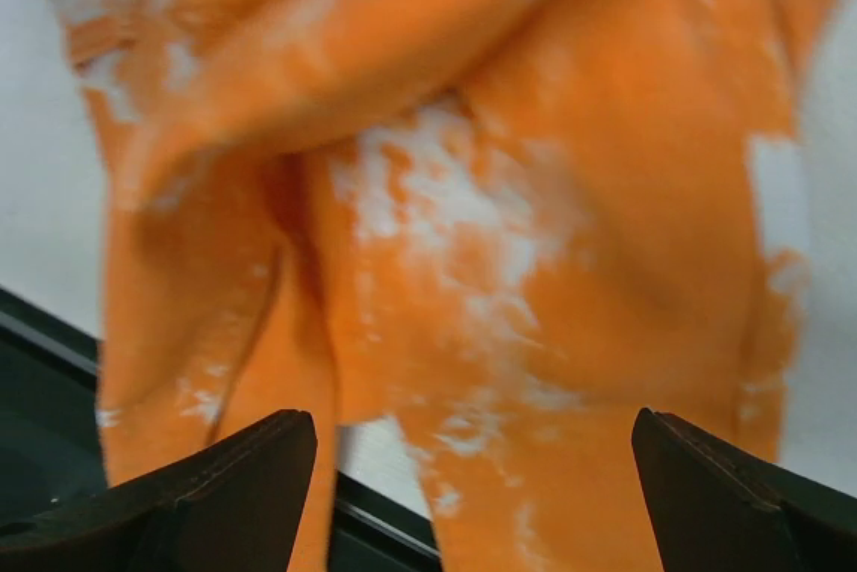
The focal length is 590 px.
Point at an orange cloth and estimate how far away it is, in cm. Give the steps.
Location: (469, 212)
Opposite edges: (106, 323), (798, 323)
Apparent size = 798 - 106 = 692 px
Real size ≈ 24.9 cm
Depth = focal length · real size / apparent size = 590 · 24.9 / 692 = 21.2 cm
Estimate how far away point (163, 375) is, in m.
0.236
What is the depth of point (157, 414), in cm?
24.8
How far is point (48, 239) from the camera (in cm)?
28.6
